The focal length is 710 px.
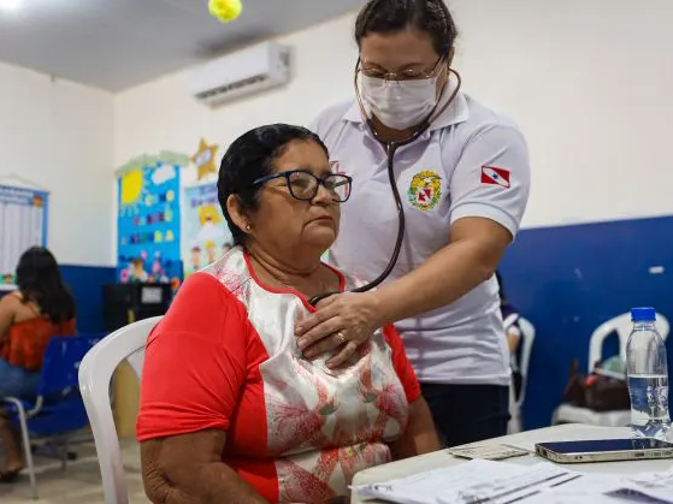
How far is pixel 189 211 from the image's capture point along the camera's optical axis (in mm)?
5210

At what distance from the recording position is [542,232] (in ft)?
11.5

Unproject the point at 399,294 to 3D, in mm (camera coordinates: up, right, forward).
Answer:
(-68, 101, 1131)

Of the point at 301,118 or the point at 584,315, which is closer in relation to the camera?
the point at 584,315

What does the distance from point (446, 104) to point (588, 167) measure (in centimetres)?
220

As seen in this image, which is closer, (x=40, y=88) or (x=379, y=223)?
(x=379, y=223)

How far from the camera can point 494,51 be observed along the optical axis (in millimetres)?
3747

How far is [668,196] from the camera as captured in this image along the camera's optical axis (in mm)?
3119

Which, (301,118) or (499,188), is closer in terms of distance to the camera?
(499,188)

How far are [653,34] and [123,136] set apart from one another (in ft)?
13.5

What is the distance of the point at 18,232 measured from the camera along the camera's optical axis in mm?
5156

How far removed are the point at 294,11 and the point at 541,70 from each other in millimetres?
1616

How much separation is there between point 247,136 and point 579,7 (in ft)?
9.14

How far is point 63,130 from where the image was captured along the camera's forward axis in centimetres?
549

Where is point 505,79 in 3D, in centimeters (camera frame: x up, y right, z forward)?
(90, 88, 369)

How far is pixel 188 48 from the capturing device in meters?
4.89

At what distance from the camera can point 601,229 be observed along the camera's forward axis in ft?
10.8

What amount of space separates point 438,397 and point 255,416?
0.46 meters

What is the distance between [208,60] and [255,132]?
13.6 feet

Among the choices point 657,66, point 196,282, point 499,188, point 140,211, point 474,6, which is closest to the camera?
point 196,282

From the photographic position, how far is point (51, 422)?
11.4 ft

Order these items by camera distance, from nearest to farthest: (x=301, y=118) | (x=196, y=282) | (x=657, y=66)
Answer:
(x=196, y=282)
(x=657, y=66)
(x=301, y=118)

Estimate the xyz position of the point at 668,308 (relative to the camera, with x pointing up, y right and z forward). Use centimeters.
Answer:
(-25, 146, 307)
